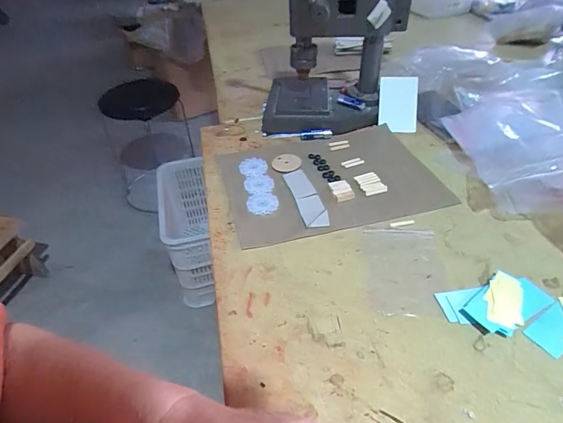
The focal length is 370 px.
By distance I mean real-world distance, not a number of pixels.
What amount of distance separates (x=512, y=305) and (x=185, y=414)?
0.972 feet

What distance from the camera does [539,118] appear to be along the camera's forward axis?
50.0 centimetres

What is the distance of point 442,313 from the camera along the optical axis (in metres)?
0.345

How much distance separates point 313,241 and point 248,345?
0.474 ft

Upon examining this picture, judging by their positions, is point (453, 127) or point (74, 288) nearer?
point (453, 127)

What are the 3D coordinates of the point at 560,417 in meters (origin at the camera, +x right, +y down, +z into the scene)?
(0.210, 0.155, 0.276)

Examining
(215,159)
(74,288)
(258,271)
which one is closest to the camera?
(258,271)

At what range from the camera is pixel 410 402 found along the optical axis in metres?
0.286

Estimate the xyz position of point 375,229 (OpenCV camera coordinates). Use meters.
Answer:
(0.111, 0.022, 0.434)

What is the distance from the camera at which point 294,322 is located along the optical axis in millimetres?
341

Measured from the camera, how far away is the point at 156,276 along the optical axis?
1435 mm

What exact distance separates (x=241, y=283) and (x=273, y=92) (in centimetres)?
45.1

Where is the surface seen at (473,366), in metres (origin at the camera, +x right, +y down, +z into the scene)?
(0.161, 0.129, 0.307)

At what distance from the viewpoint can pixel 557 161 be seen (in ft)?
1.323

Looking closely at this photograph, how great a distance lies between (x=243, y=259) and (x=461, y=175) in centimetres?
32.8

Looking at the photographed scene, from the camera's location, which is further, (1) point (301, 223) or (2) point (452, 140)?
(2) point (452, 140)

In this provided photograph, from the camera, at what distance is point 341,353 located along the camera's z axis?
1.051 feet

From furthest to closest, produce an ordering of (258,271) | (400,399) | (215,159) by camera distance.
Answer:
(215,159) > (258,271) > (400,399)

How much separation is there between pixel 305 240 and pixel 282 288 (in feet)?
0.236

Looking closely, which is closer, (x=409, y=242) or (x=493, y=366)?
(x=493, y=366)

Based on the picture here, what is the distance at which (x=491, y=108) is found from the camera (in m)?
0.557

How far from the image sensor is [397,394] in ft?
0.954

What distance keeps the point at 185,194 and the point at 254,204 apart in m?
0.986
